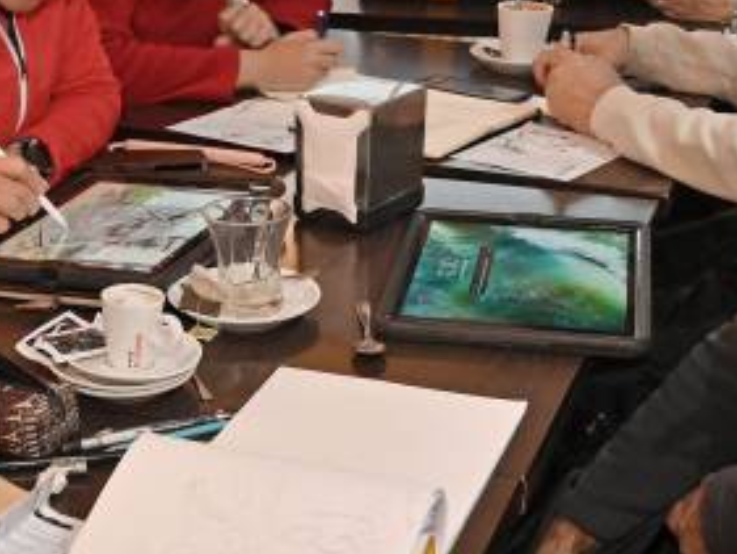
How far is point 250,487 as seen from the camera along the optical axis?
126cm

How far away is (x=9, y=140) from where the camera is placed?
2.24m

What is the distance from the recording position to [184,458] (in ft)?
4.25

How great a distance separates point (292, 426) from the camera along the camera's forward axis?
1.45 metres

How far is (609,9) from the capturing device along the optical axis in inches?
133

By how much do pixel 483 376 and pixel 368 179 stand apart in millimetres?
448

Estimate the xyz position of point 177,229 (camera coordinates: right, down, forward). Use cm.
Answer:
(-24, -6, 193)

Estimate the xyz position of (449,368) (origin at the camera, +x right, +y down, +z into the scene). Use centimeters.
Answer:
(8, 9, 160)

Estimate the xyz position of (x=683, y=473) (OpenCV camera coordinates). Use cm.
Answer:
(34, 22, 181)

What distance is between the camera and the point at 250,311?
1.68 metres

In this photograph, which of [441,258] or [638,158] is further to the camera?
[638,158]

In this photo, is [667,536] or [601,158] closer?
[667,536]

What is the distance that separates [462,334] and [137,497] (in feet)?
1.64

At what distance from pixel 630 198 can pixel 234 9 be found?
3.57ft

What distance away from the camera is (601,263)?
1.87 meters

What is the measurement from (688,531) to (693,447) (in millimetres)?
186

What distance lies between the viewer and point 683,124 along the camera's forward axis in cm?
226

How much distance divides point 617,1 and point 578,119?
1.09 meters

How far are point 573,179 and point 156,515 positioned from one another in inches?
44.2

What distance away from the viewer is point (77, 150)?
7.32 ft
